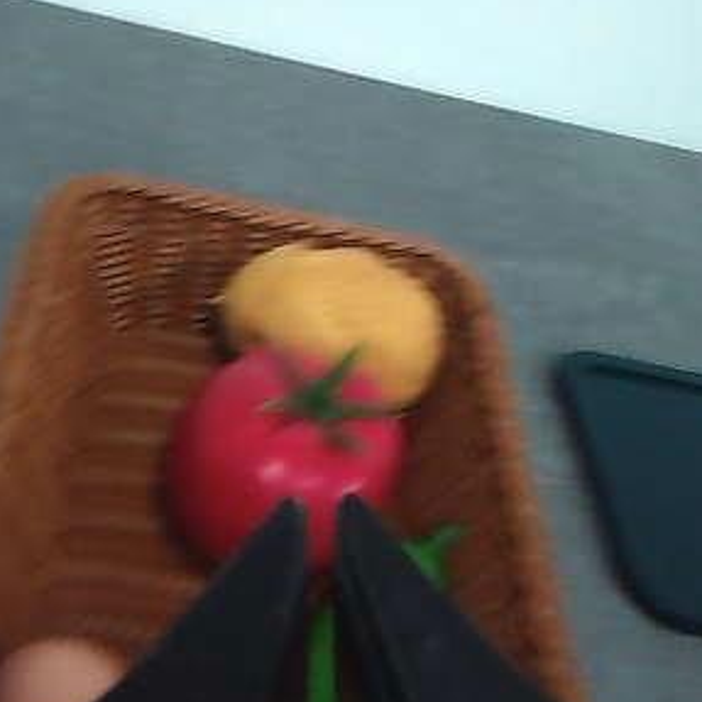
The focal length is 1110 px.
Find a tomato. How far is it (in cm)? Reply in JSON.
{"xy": [272, 431], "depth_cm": 36.3}
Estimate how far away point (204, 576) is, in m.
0.390
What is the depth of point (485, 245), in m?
0.646
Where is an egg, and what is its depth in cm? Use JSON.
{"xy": [50, 678], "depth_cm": 30.0}
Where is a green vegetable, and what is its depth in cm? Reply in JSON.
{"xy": [446, 536], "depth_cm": 39.8}
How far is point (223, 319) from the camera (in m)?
0.457
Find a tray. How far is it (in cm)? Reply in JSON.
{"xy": [50, 541], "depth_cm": 37.8}
